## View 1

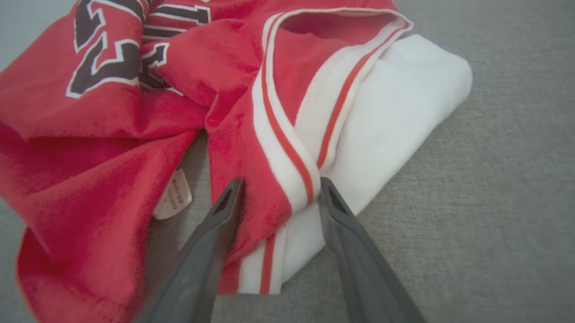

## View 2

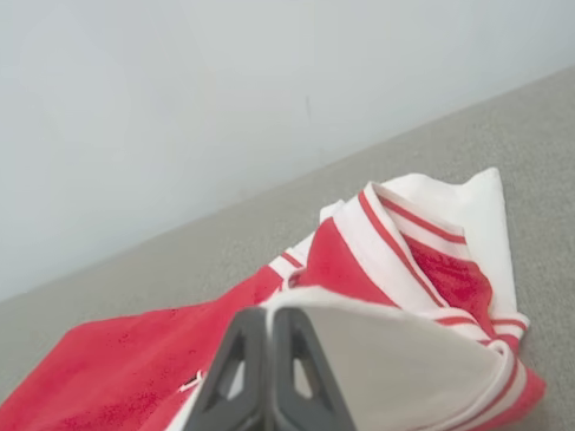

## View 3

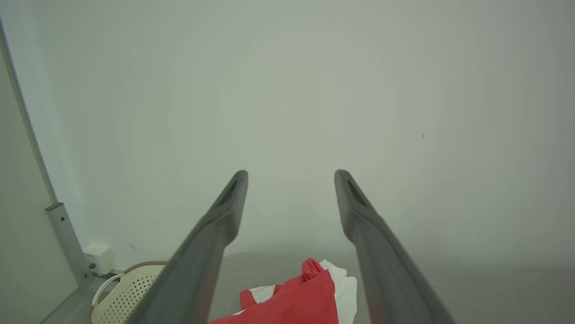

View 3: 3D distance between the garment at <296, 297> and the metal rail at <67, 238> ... 73.8 centimetres
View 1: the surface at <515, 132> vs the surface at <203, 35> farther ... The surface at <203, 35>
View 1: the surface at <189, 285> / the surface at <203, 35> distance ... 15.7 centimetres
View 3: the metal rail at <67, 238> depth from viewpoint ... 60.6 centimetres
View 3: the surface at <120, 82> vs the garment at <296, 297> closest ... The garment at <296, 297>
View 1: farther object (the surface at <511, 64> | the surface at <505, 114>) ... The surface at <511, 64>
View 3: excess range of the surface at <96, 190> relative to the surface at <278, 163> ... 9.2 centimetres
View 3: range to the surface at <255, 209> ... 55.4 centimetres
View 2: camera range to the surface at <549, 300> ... 24.5 centimetres
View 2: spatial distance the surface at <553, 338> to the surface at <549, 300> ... 2.0 centimetres
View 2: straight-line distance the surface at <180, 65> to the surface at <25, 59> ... 16.0 centimetres
